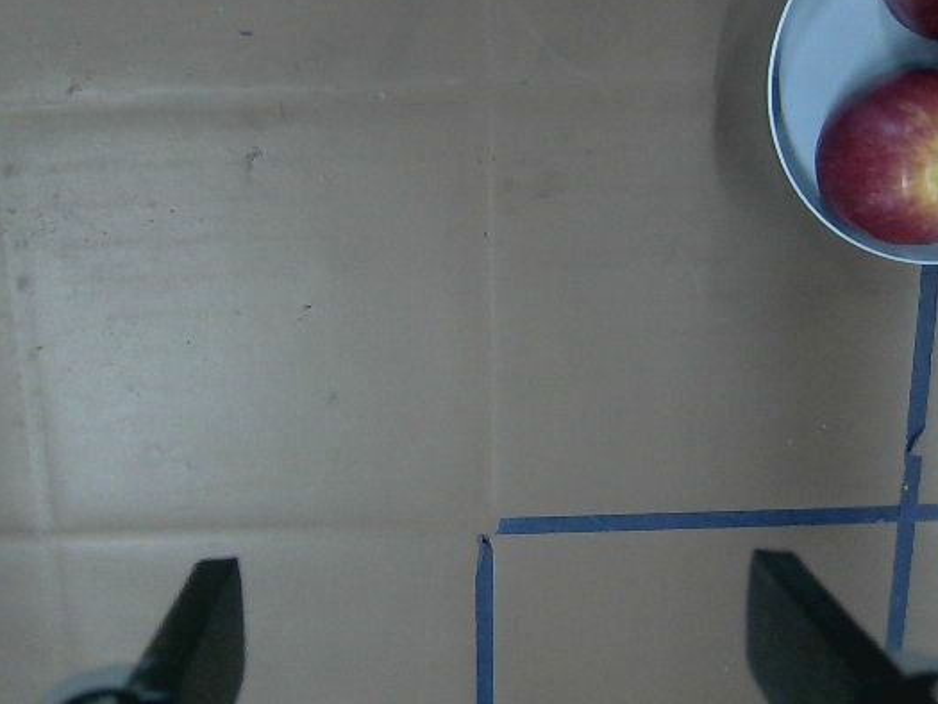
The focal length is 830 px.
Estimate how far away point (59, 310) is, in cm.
43.5
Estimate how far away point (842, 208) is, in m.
0.389
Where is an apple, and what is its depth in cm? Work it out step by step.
Location: (908, 150)
Endpoints: (906, 72), (906, 243)
Apparent span = 243 - 72 = 171 px
Actual span ≈ 7.7 cm
Distance from the camera = focal length · actual span / apparent span = 830 · 7.7 / 171 = 37.4 cm
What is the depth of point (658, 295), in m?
0.436
